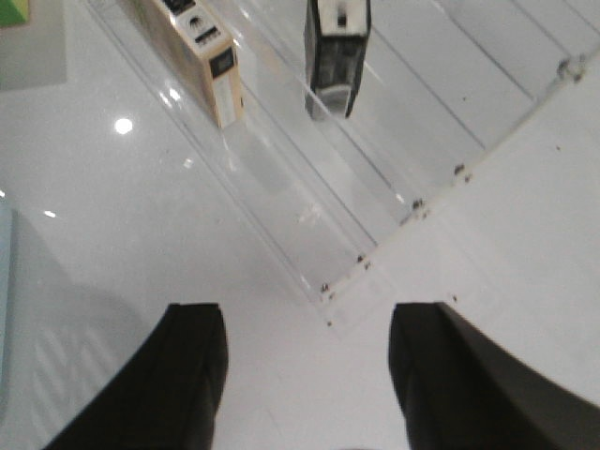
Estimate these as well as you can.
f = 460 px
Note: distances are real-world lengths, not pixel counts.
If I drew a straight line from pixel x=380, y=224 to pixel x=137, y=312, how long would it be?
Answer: 17.7cm.
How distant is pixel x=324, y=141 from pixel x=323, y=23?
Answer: 14.9cm.
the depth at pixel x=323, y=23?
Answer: 20.1cm.
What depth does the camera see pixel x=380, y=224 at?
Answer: 33.2cm.
